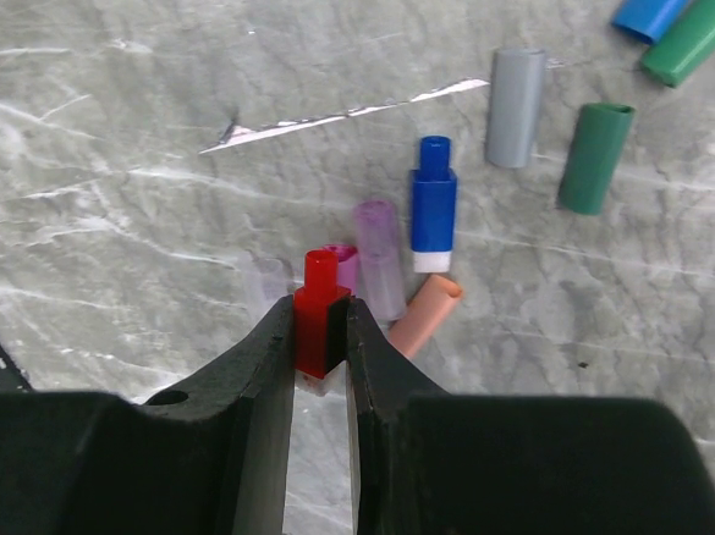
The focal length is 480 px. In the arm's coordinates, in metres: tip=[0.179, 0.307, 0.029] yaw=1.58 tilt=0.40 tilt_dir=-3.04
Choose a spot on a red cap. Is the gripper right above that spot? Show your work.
Red cap: at (319, 309)
Where the gripper would land: (320, 308)
Gap right in the picture: about 0.002 m
Gap up in the picture: about 0.010 m
Picture right, in the arm's axes = (cos(yaw), sin(yaw)) = (cos(1.58), sin(1.58)) = (-0.009, 1.000)
Picture up, in the arm's axes = (-sin(yaw), cos(yaw)) = (-1.000, -0.009)
Move = gap right * picture right + gap up * picture up = 0.002 * (-0.009, 1.000) + 0.010 * (-1.000, -0.009) = (-0.010, 0.002) m
New position = tip + move = (0.179, 0.307) + (-0.010, 0.002) = (0.169, 0.309) m
Distance to move = sqrt((-0.010)^2 + 0.002^2) = 0.010 m
Lined up (within 0.02 m)? 0.010 < 0.02, so yes
